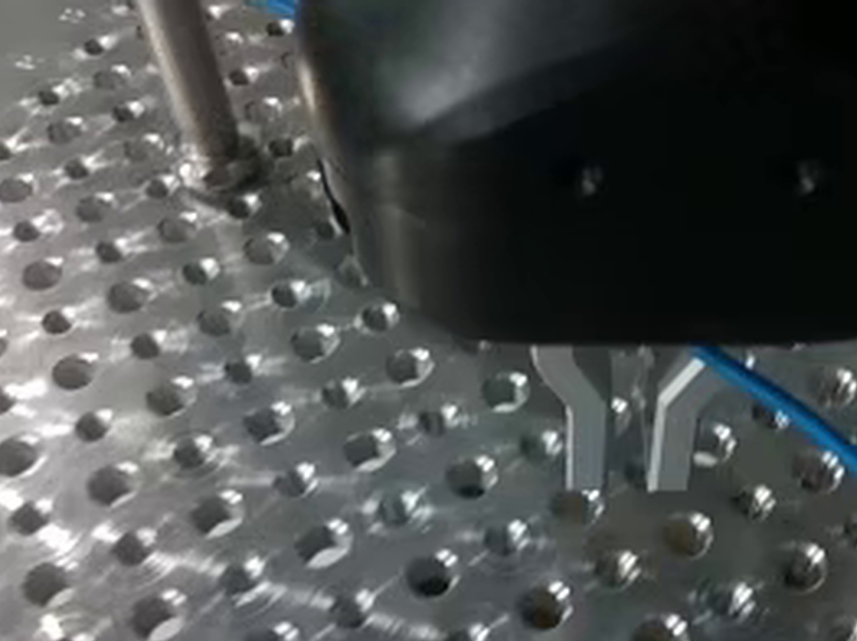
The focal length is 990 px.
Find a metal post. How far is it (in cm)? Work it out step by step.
Position in the image: (188, 76)
Opposite edges: (170, 98), (220, 82)
Size in pixels = sqrt((220 - 170)^2 + (98 - 82)^2) = 52 px
Real size ≈ 1.1 cm
Distance = focal length * real size / size in pixels = 990 * 1.1 / 52 = 20.9 cm
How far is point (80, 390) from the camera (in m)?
0.192
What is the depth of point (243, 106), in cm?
23.7
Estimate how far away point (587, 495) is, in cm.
18.0
